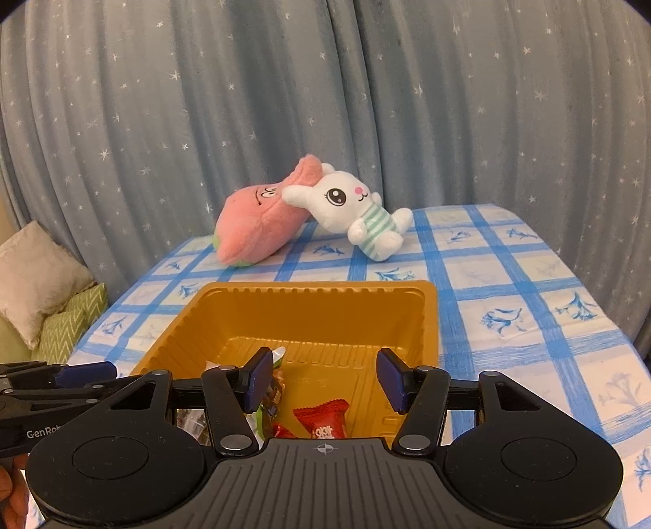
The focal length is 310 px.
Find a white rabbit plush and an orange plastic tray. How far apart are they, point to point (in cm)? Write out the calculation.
White rabbit plush: pixel (342, 204), depth ~ 41.9 cm
Orange plastic tray: pixel (333, 329), depth ~ 31.8 cm
Offset in the image plane ~ 15.9 cm
Depth offset = 41.9 - 31.8 = 10.1 cm
Straight-line distance = sqrt(offset in the image plane**2 + depth offset**2) = sqrt(15.9**2 + 10.1**2) = 18.8 cm
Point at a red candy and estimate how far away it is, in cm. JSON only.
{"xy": [324, 421], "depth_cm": 21.5}
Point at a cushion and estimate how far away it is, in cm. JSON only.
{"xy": [68, 326], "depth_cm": 66.4}
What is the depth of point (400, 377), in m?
0.097
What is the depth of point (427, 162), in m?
0.582
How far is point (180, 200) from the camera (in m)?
0.759
